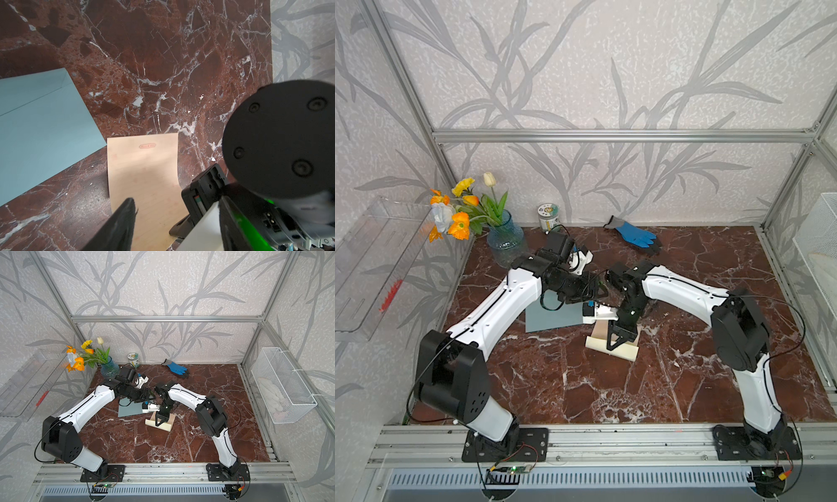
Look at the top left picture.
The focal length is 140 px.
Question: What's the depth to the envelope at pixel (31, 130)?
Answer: The envelope at pixel (31, 130) has a depth from the camera of 185 millimetres.

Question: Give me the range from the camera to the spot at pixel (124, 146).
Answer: In this image, the depth of the spot at pixel (124, 146) is roughly 246 millimetres.

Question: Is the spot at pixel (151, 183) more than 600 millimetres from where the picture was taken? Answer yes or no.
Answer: no

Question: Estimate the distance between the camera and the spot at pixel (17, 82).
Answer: As far as I can tell, the spot at pixel (17, 82) is 175 millimetres from the camera.

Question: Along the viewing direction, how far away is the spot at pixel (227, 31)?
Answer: As far as I can tell, the spot at pixel (227, 31) is 364 millimetres from the camera.

